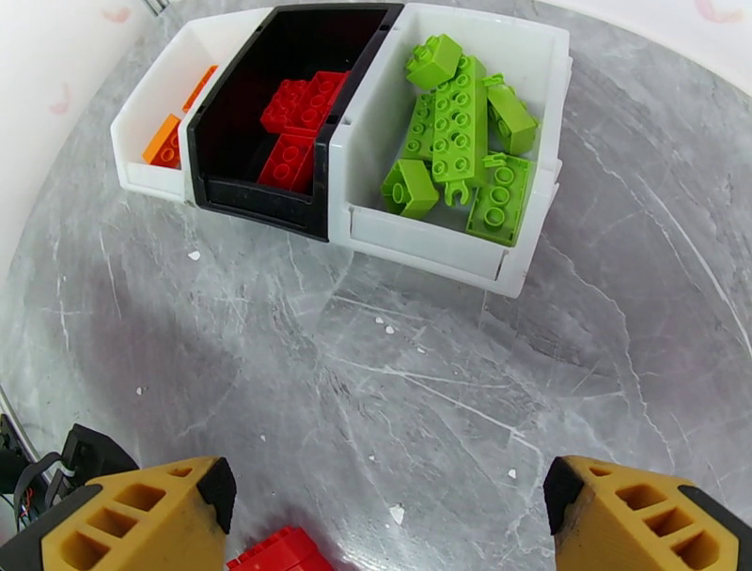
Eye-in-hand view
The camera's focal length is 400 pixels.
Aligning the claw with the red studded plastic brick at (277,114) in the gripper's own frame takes 9.1 centimetres to the left and 7.6 centimetres up.
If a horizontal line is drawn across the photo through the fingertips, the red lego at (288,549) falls below it.
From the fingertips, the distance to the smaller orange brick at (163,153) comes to 33.3 centimetres.
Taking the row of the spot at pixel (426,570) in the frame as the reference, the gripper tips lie above it.
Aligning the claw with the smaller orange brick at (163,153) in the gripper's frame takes 20.1 centimetres to the left and 5.5 centimetres up.
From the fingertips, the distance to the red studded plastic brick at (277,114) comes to 29.5 centimetres.
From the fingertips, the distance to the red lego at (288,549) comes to 16.5 centimetres.
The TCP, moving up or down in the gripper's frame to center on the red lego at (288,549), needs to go 14.7 centimetres down.
